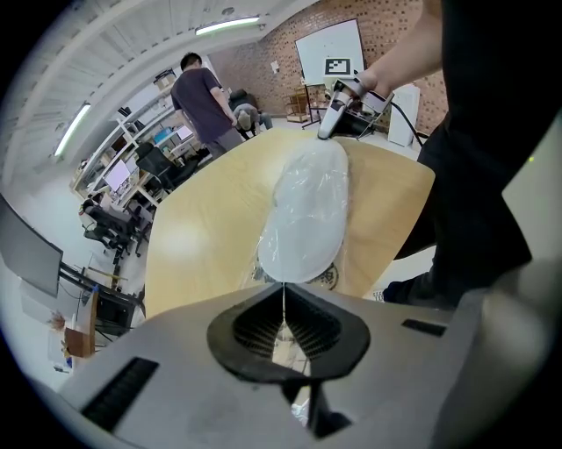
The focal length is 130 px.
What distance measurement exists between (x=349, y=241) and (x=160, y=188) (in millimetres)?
3490

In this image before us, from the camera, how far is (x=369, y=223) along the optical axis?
156mm

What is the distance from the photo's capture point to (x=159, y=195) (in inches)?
81.96

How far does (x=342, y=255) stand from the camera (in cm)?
13.8

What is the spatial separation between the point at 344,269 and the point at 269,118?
8.795ft

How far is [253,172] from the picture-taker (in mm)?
319

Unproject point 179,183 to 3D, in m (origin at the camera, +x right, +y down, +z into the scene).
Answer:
(-1.475, -0.515, 1.599)

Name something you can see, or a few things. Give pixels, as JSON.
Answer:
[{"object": "plastic bag", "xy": [303, 232]}]

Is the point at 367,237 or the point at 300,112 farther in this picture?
the point at 300,112

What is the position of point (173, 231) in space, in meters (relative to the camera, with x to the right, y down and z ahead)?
(-0.273, 0.032, 0.278)

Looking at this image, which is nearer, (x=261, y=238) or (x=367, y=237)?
(x=367, y=237)

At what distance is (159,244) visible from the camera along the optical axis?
0.882 ft

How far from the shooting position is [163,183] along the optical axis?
1495mm

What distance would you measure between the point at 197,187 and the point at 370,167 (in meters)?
0.471

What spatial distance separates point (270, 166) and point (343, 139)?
0.209 m

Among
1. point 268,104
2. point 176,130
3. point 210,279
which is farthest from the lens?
point 268,104

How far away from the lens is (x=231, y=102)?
2.091 meters

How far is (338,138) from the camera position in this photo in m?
0.314
